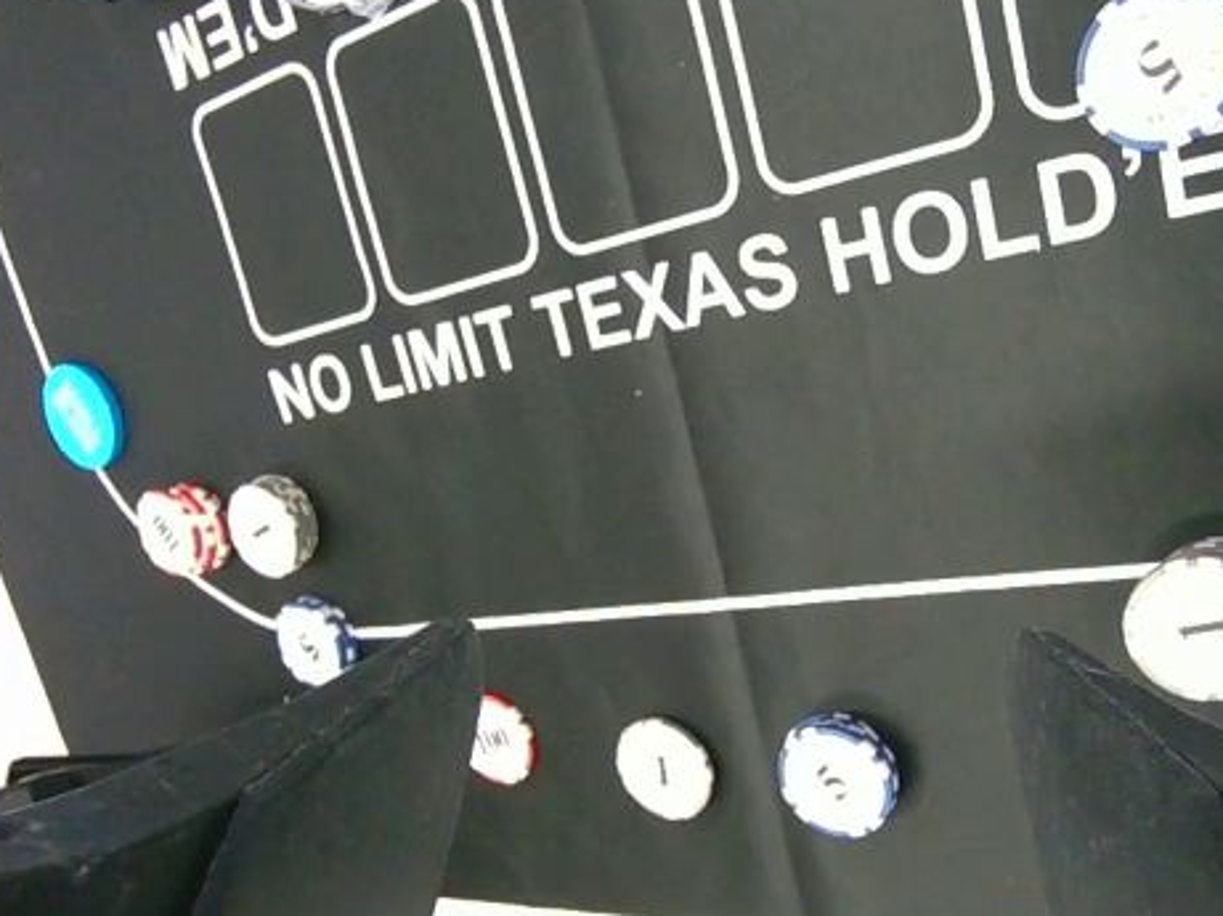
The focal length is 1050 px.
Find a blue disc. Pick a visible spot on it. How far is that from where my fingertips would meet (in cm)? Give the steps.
Where the fingertips would meet: pixel (743, 643), depth ≈ 14.9 cm
Blue disc: pixel (83, 407), depth ≈ 47.5 cm
Ahead = object depth - fingertip depth = 47.5 - 14.9 = 32.6 cm
Right of the fingertips ≈ -31.0 cm
Down from the fingertips ≈ -6.6 cm
Distance = √(ahead² + right² + down²) = √(32.6² + (-31.0)² + (-6.6)²) = 45.5 cm
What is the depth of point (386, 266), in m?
0.382
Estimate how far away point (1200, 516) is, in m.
0.283
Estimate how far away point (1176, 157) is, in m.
0.262
